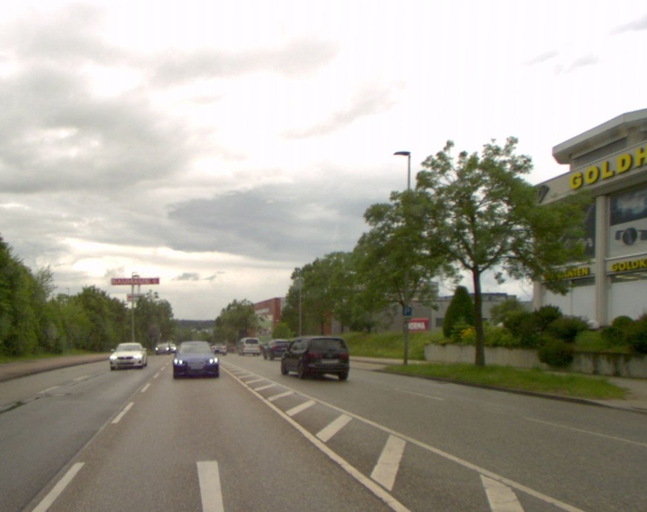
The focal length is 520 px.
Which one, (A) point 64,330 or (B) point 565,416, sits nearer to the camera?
(B) point 565,416

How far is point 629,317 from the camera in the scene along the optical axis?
2694 centimetres

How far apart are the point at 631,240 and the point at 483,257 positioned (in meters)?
15.9

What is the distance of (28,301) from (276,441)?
40942 millimetres

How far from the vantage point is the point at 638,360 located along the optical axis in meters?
23.3

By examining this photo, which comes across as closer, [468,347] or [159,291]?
[468,347]

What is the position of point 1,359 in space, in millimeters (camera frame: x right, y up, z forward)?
(-22259, -6822, 31578)

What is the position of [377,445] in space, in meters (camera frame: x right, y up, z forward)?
(0.73, -2.84, 8.05)

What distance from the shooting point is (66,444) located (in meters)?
7.37

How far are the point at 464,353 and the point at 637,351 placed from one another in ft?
38.6

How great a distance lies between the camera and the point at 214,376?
20613 millimetres

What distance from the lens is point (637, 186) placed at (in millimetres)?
32292

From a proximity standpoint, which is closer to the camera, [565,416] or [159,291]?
[565,416]

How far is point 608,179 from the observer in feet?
108

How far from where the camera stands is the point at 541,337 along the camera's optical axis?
2836 cm

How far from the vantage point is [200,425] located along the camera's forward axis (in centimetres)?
928

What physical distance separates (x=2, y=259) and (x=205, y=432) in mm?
35044

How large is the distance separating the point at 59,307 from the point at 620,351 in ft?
155

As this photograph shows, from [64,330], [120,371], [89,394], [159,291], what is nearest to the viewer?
[89,394]

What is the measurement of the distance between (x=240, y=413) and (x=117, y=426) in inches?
113

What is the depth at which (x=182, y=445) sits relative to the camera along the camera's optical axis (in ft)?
24.7

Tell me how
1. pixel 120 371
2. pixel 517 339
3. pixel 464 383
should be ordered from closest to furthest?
pixel 464 383, pixel 120 371, pixel 517 339

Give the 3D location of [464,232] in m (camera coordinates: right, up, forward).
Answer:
(4.51, 0.66, 20.83)
